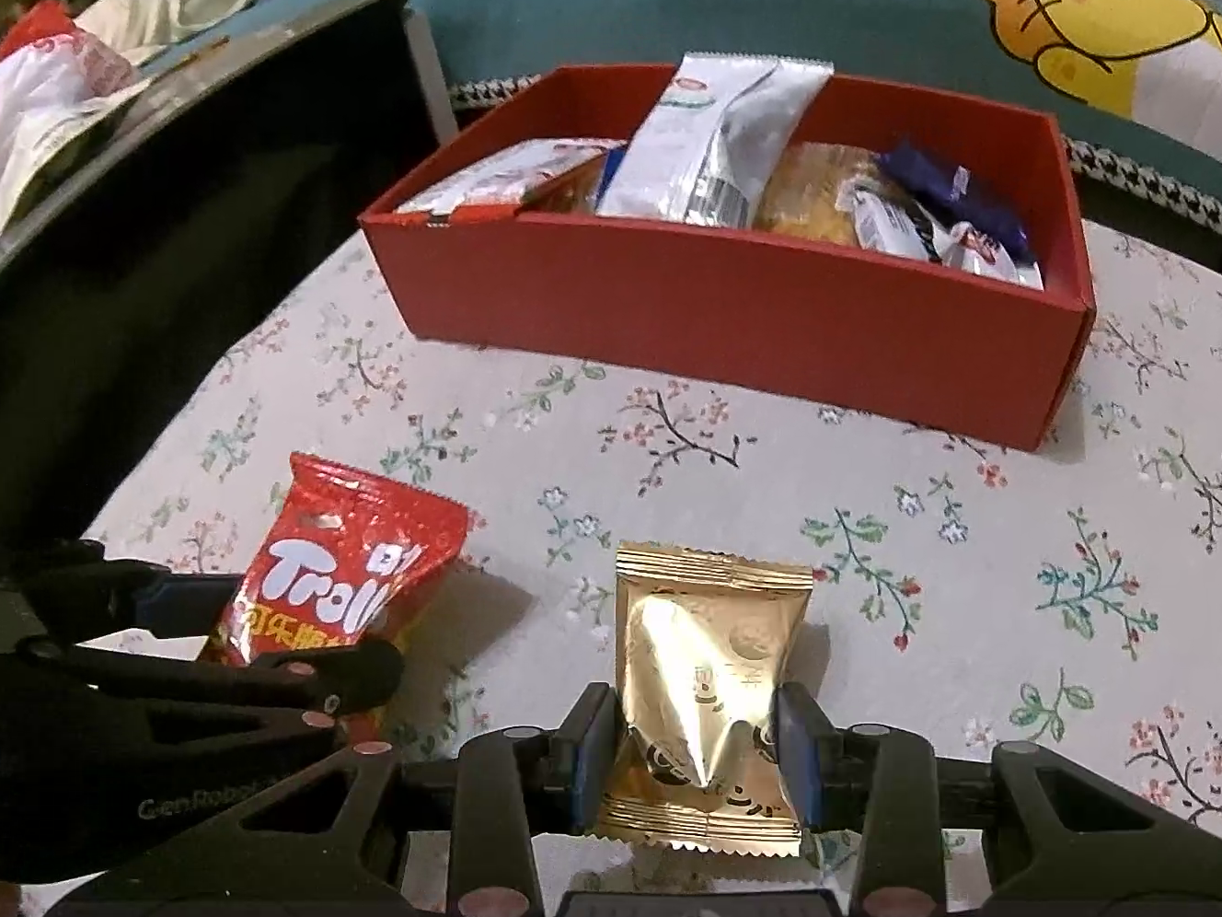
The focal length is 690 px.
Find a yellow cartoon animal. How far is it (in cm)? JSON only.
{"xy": [1108, 36], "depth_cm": 30.4}
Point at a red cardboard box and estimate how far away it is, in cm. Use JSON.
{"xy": [919, 343], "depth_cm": 21.6}
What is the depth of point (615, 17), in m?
0.406
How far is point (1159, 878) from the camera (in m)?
0.050
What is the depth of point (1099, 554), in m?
0.213
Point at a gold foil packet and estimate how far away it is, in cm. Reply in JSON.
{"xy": [704, 626], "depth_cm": 15.5}
